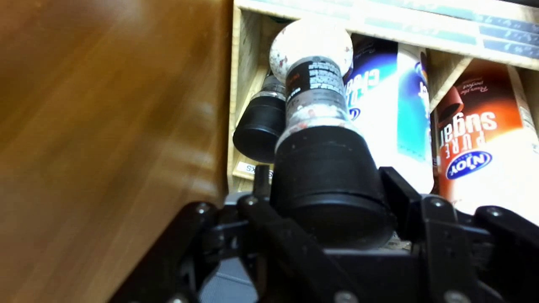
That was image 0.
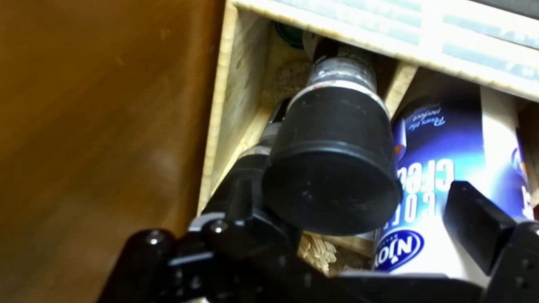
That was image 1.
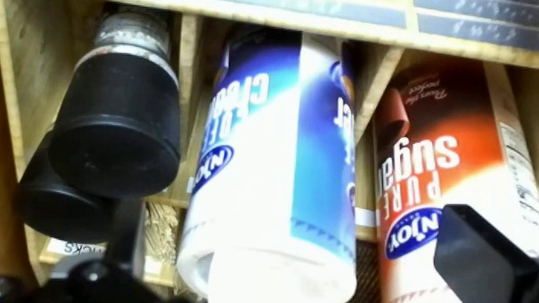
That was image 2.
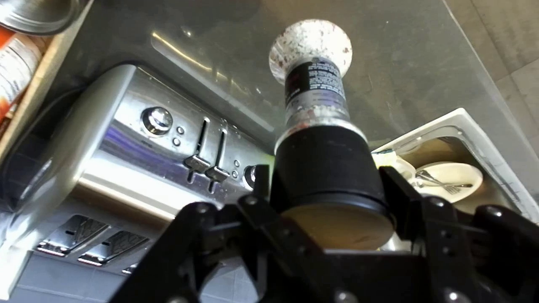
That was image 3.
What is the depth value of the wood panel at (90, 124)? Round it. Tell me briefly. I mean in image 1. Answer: Roughly 12 centimeters.
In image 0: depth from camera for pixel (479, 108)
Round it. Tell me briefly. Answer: I'd estimate 27 centimeters.
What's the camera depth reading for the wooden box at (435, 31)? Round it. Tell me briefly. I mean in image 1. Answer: 19 centimeters or so.
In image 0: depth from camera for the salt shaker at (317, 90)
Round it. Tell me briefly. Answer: The depth is 18 centimeters.
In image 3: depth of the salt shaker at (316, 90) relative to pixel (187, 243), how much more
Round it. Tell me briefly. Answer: The salt shaker at (316, 90) is farther by 9 centimeters.
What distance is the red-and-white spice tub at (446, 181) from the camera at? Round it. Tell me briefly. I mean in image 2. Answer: Looks like 27 centimeters.
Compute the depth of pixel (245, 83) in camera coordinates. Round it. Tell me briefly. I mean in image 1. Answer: 26 centimeters.
